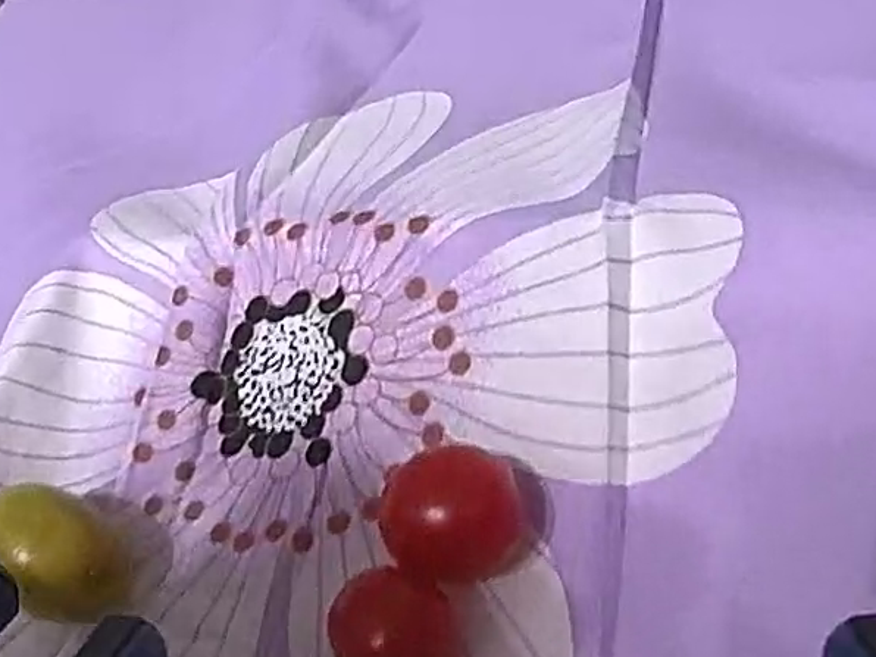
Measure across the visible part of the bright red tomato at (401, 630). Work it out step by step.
True span ≈ 2.7 cm
Endpoints: (330, 642), (456, 621)
Span in pixels = √((456 - 330)² + (642 - 621)²) = 128 px
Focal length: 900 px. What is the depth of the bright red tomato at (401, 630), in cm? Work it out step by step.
Distance = focal length · true span / span in pixels = 900 · 2.7 / 128 = 19.0 cm
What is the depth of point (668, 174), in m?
0.23
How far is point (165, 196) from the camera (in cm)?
30.6
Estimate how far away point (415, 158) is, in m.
0.27
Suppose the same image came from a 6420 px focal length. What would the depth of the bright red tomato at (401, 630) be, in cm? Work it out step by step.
Distance = focal length · true span / span in pixels = 6420 · 2.7 / 128 = 135.4 cm
